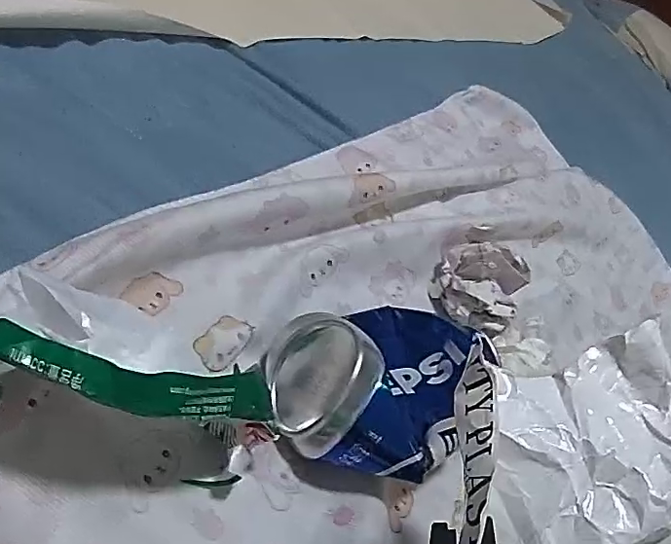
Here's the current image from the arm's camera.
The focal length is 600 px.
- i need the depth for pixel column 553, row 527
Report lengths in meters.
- 0.119 metres
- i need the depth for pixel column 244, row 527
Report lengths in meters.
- 0.197 metres
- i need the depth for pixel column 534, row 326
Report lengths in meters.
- 0.379 metres
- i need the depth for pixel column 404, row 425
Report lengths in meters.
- 0.222 metres
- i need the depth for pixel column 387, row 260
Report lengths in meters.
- 0.347 metres
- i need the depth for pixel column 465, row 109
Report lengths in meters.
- 0.522 metres
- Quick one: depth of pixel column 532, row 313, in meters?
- 0.387 metres
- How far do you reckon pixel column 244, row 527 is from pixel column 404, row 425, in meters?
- 0.072 metres
